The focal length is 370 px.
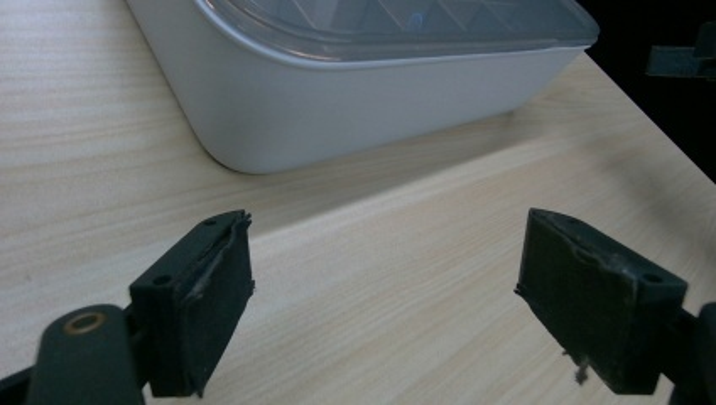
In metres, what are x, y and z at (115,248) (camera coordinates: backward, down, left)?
(-0.141, 0.018, 0.094)

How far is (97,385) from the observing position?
4.8 centimetres

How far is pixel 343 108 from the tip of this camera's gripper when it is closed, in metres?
0.073

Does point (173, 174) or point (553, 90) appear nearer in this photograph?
point (173, 174)

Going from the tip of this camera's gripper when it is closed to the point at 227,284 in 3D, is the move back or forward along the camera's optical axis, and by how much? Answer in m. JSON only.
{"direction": "back", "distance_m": 0.031}

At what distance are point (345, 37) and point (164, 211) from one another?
4.13 inches

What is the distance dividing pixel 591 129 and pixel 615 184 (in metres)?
0.083

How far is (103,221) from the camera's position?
145mm

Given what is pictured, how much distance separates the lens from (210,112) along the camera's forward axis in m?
0.156

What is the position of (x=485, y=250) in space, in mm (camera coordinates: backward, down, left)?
(-233, 31, -83)

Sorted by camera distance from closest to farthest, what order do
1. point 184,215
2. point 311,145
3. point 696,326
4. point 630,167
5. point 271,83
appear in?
point 696,326
point 271,83
point 184,215
point 311,145
point 630,167

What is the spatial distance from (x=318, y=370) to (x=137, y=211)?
3.95 inches

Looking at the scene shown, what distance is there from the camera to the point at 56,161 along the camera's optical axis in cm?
14.9

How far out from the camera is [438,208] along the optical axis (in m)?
0.235

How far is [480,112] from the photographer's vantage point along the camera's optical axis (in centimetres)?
27.8

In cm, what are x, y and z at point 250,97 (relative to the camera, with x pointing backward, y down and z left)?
(-13.9, -4.0, 4.0)

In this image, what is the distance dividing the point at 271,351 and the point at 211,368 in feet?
0.248

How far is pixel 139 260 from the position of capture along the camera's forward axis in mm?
142

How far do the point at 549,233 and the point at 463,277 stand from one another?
13.5 centimetres

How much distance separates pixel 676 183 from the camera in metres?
0.432

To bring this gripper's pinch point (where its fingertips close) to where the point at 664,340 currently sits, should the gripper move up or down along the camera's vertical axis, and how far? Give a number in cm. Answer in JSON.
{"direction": "down", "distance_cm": 1.8}

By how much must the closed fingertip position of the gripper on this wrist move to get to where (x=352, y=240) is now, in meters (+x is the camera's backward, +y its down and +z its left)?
(-0.080, 0.014, 0.013)

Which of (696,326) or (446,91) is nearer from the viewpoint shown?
(696,326)

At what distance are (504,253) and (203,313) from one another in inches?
8.29

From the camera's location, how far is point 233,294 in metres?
0.085

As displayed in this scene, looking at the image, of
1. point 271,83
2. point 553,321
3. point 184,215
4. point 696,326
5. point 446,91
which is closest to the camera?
point 696,326
